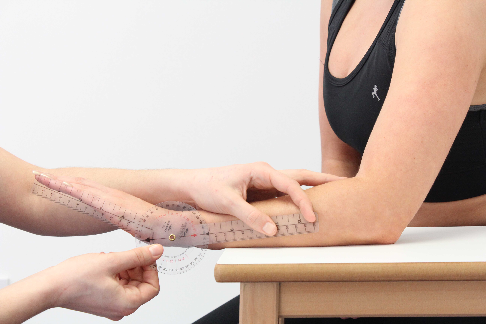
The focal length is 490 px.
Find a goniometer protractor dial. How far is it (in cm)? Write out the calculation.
Location: (178, 234)
Edge pixels: (172, 201), (182, 273)
Size in the image = √((182 − 172)² + (273 − 201)²) = 73 px
Physical size ≈ 8.6 cm
Distance = focal length × physical size / size in the image = 490 × 8.6 / 73 = 57.7 cm
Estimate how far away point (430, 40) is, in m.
0.554
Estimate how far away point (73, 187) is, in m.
0.605
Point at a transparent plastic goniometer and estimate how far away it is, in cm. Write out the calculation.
Location: (167, 224)
Edge pixels: (31, 191), (315, 232)
Size in the image = √((315 − 31)² + (232 − 191)²) = 287 px
Physical size ≈ 34.3 cm
Distance = focal length × physical size / size in the image = 490 × 34.3 / 287 = 58.6 cm
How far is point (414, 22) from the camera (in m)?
0.580
